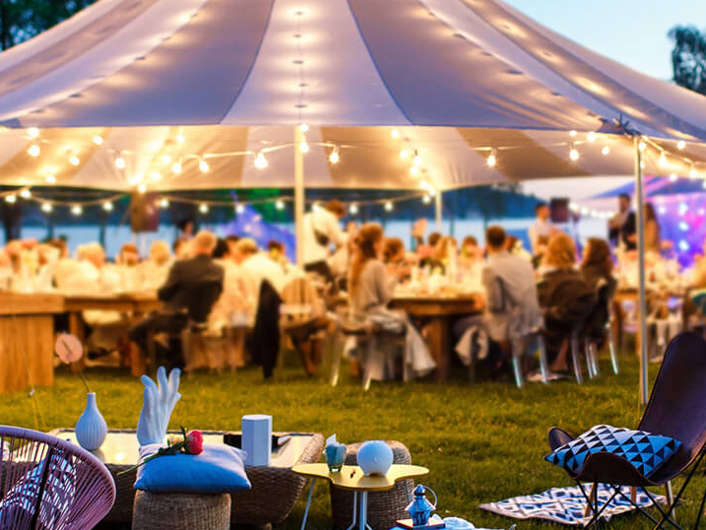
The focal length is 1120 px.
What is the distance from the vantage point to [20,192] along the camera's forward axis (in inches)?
404

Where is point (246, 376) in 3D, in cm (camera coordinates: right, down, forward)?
(-85, 90, 906)

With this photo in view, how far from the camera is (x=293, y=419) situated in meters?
6.79

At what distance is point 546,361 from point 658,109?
127 inches

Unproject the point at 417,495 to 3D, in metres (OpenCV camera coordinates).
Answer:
(0.18, 0.65, 3.17)

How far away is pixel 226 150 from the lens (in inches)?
439

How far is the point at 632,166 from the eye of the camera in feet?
34.2

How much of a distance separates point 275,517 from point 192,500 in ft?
1.87

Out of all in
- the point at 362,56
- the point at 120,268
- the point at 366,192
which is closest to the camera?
the point at 362,56

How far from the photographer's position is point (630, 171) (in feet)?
35.3

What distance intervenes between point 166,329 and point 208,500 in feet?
17.1

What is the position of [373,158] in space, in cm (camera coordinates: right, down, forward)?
(22, -113, 1181)

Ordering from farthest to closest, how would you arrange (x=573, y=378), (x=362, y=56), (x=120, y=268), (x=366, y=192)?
(x=366, y=192) → (x=120, y=268) → (x=573, y=378) → (x=362, y=56)

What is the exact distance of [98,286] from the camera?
32.8ft

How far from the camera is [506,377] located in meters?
8.74

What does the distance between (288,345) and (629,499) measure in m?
7.55

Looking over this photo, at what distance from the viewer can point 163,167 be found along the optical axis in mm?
11881

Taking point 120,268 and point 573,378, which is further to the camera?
point 120,268

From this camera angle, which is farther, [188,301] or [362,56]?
[188,301]

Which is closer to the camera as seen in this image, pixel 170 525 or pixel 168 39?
pixel 170 525

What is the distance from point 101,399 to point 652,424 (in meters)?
4.38

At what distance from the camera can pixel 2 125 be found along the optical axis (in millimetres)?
5758

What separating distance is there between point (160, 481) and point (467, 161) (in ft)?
27.8
